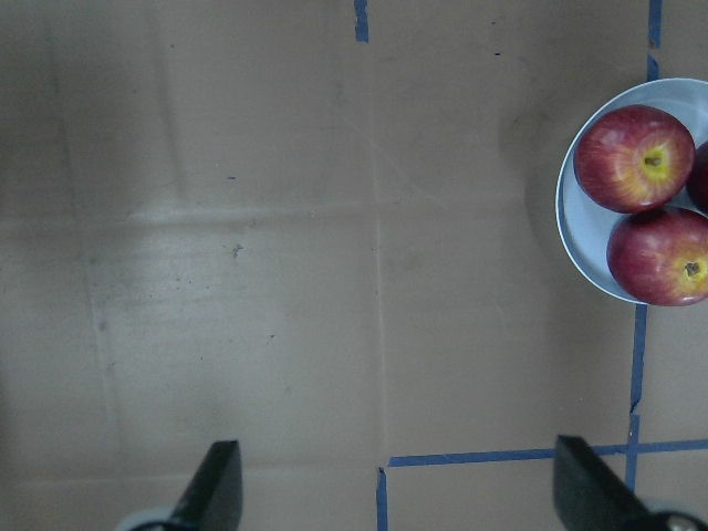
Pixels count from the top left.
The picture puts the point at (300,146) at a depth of 16.7 inches.
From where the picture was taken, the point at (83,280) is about 17.5 inches away.
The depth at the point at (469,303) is 17.8 inches.
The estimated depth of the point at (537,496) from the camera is 19.3 inches.
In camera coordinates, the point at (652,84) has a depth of 15.8 inches.
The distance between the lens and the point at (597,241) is 17.1 inches.
